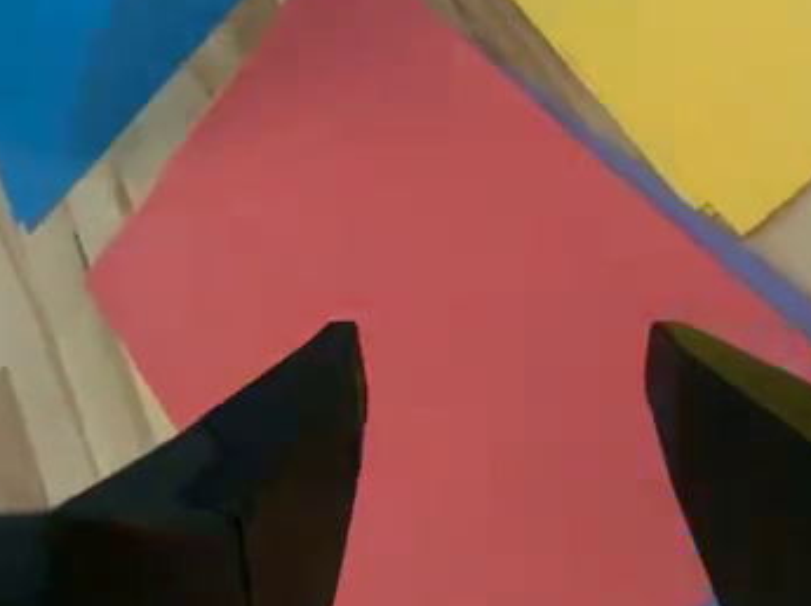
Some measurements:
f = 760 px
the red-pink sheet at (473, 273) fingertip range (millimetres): 198
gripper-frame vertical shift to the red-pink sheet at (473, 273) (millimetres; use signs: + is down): 69
